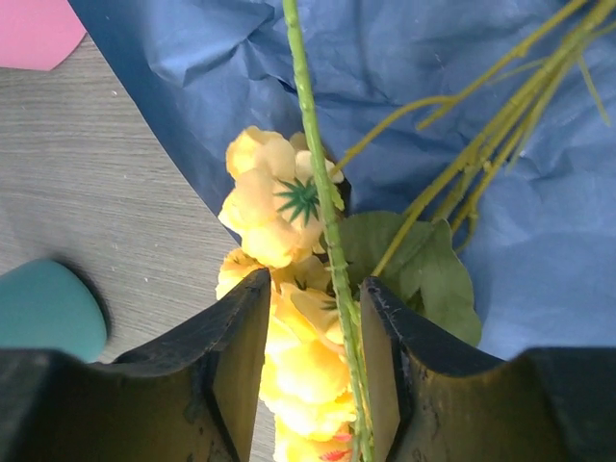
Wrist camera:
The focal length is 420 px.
How much more depth does the spot at pixel (288, 168) have than the spot at pixel (215, 326)? About 77 mm.
between the spot at pixel (232, 98) and the spot at pixel (540, 444) which is further from camera The spot at pixel (232, 98).
the depth at the spot at pixel (567, 306)? About 160 mm.
Say the depth of the spot at pixel (603, 243). About 153 mm.
Tell me the distance from the viewpoint to the spot at pixel (383, 435). About 91 mm.
